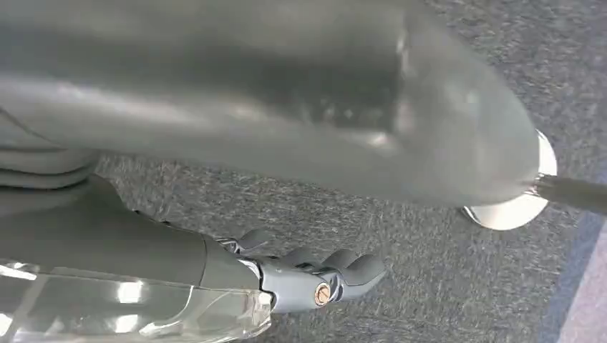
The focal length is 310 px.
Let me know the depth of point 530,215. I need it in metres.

0.866 metres

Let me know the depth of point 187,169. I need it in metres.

0.695 metres

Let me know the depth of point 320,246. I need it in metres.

0.780 metres

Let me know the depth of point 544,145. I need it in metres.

0.932 metres

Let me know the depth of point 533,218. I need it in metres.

0.897 metres

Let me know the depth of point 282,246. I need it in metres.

0.761 metres

